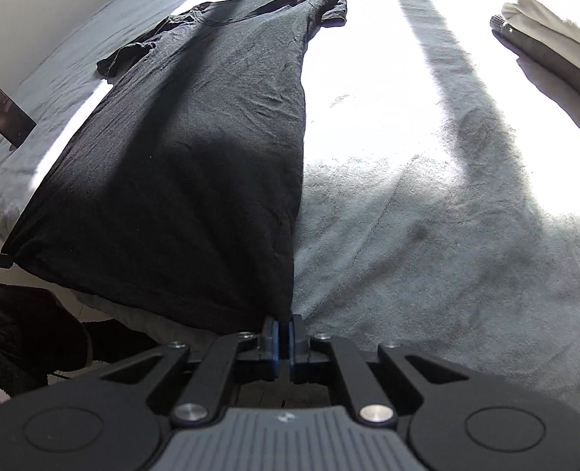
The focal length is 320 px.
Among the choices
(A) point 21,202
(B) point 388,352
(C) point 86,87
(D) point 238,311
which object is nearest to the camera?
(B) point 388,352

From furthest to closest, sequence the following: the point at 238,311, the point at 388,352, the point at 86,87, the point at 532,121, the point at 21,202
the point at 86,87
the point at 21,202
the point at 532,121
the point at 238,311
the point at 388,352

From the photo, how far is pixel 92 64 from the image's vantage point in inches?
21.38

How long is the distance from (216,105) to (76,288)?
23.5cm

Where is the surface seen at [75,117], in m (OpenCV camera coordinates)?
(-0.367, -0.206, 0.424)

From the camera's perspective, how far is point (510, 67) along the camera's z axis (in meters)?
0.260

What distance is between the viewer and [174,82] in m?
0.365

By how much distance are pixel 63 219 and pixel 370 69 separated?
0.374 metres

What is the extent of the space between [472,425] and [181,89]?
1.354 ft

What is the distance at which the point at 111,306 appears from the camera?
239mm

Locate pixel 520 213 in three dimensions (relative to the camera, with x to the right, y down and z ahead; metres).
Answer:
(0.168, -0.018, 0.186)

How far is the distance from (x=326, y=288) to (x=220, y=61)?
328 mm

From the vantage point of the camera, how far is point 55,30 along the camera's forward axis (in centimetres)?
115.9

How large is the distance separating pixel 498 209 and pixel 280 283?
0.537ft

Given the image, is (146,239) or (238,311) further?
(146,239)

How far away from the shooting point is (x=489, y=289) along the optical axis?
0.167 meters

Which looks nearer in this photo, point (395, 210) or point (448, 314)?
point (448, 314)

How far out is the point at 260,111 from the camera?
0.950ft

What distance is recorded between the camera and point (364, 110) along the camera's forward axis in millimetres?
264

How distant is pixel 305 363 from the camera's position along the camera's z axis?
0.090 metres

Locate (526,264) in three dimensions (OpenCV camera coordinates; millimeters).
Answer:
(158, 18, 167)

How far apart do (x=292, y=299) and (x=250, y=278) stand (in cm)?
3.1

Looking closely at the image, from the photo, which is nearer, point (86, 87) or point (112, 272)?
point (112, 272)
